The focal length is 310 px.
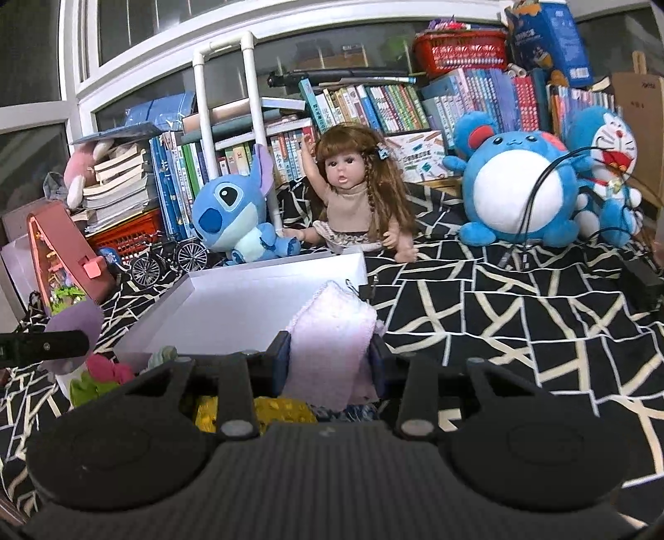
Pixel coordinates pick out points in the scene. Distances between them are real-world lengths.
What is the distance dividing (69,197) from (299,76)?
0.59 metres

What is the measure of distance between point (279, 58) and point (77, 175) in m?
0.62

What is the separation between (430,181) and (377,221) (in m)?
0.17

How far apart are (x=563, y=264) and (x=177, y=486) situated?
486mm

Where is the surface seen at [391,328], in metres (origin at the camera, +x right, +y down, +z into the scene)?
(0.069, 0.069, 0.327)

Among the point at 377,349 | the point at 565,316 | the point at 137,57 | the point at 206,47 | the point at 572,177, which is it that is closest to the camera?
the point at 377,349

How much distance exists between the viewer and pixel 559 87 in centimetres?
43.7

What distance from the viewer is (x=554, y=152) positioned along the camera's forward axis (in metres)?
0.37

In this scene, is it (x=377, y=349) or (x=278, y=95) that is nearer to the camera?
(x=377, y=349)

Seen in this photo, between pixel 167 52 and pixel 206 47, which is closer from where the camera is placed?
pixel 206 47

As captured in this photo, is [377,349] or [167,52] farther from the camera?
[167,52]

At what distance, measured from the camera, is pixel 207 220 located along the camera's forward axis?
0.48 m

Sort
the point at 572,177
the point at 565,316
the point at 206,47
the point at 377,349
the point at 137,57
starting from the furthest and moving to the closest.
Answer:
the point at 137,57, the point at 206,47, the point at 572,177, the point at 565,316, the point at 377,349

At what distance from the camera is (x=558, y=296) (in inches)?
11.79

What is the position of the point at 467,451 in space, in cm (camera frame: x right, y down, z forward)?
(2.6, 3.5, 4.6)

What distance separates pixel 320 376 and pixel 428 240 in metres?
0.45

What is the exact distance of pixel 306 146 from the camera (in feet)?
1.63

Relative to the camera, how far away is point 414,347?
290mm

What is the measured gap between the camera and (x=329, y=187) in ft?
1.72

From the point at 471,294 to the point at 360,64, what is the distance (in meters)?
0.72

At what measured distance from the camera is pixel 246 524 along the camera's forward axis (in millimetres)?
32

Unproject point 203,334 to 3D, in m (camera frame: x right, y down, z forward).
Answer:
(-0.162, 0.090, 0.373)

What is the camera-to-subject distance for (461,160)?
49.0 centimetres
